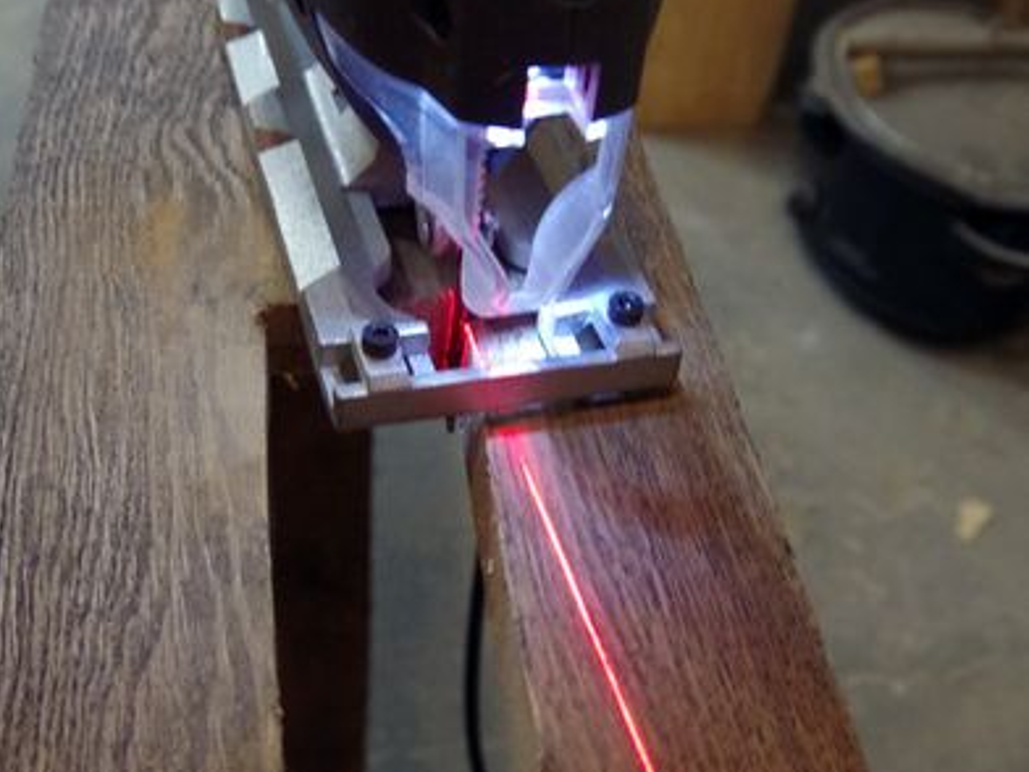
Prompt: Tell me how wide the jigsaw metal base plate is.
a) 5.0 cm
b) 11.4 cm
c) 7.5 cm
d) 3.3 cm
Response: c)

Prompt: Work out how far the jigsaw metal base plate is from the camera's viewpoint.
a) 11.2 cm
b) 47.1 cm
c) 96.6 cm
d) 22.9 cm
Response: b)

